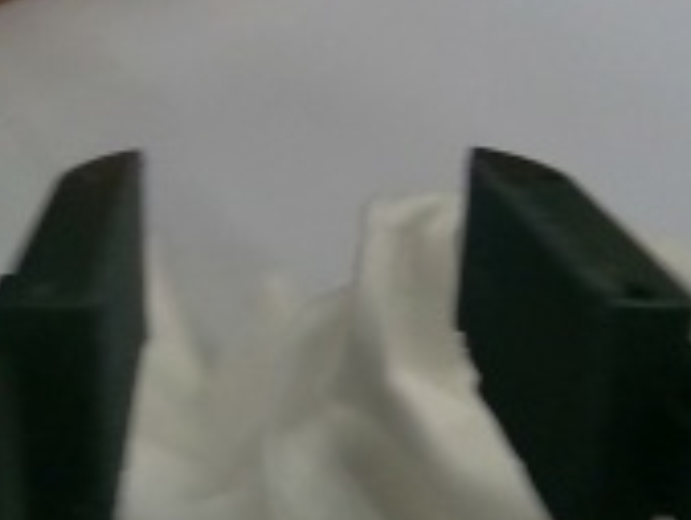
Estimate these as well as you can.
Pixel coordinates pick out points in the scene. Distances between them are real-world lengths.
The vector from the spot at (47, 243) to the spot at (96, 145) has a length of 22.1 centimeters.
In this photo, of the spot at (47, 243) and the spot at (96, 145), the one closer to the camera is the spot at (47, 243).
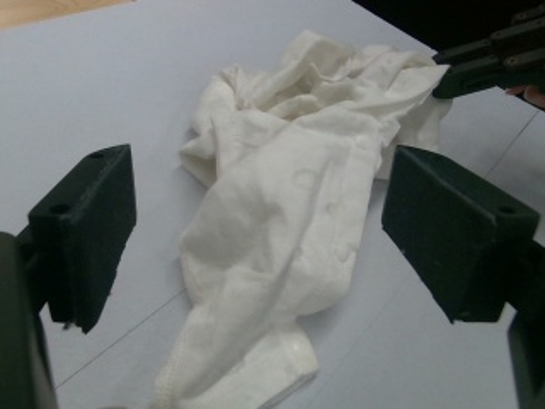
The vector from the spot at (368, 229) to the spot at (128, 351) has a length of 18.6 centimeters.
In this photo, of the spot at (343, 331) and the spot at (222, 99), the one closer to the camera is the spot at (343, 331).
